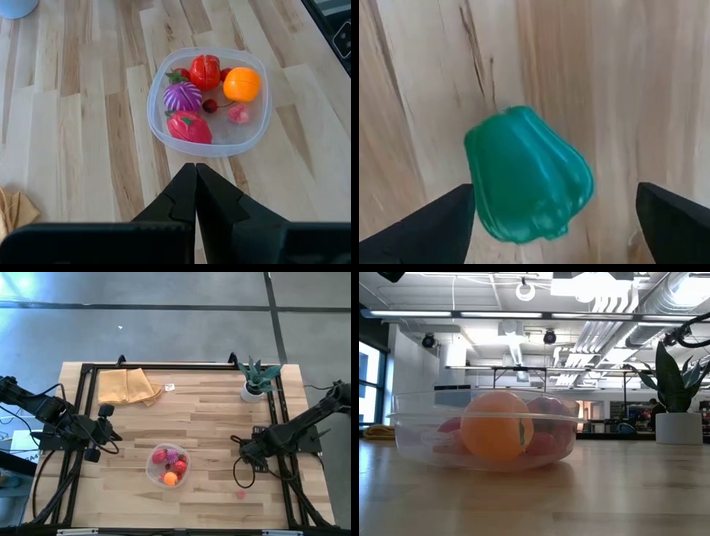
Shift the hand to face the green toy pepper seen at <527, 173>: how much over and up or down? left: 12 millimetres and up: 8 millimetres
The green toy pepper seen at <527, 173> is how far from the camera? 109 millimetres
